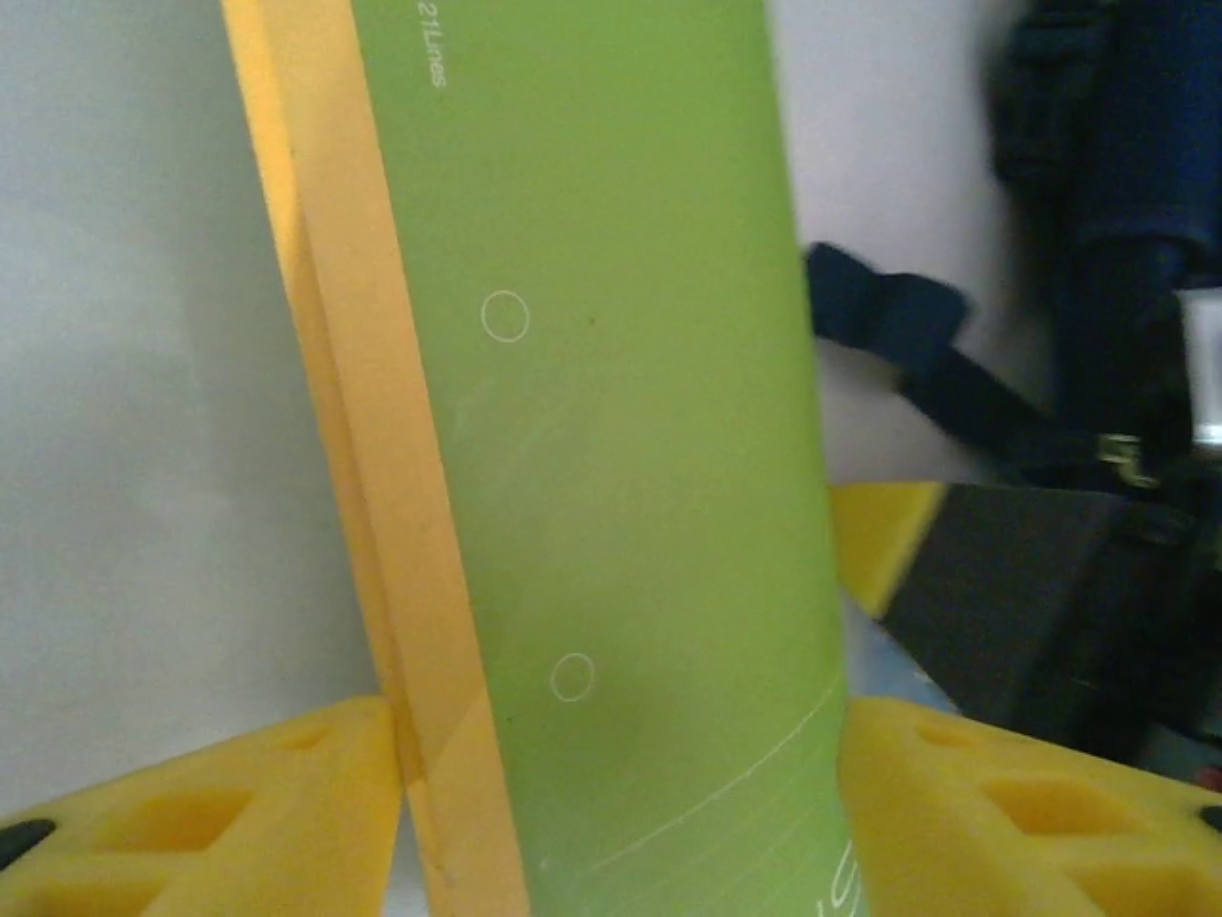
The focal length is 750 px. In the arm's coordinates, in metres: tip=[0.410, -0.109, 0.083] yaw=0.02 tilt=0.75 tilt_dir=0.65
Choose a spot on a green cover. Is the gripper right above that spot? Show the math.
Green cover: at (583, 153)
Spot straight below the gripper: (574, 710)
Offset right in the picture: about 0.001 m
Offset up in the picture: about 0.075 m
Picture right, in the arm's axes = (cos(yaw), sin(yaw)) = (cos(0.02), sin(0.02)) = (1.000, 0.020)
Picture up, in the arm's axes = (-sin(yaw), cos(yaw)) = (-0.020, 1.000)
Move = offset right * picture right + offset up * picture up = 0.001 * (1.000, 0.020) + 0.075 * (-0.020, 1.000) = (-0.001, 0.075) m
Goal = tip + move = (0.410, -0.109) + (-0.001, 0.075) = (0.409, -0.034) m
Length of the move = sqrt((-0.001)^2 + 0.075^2) = 0.075 m
Lined up (within 0.02 m)? 0.075 >= 0.02, so no
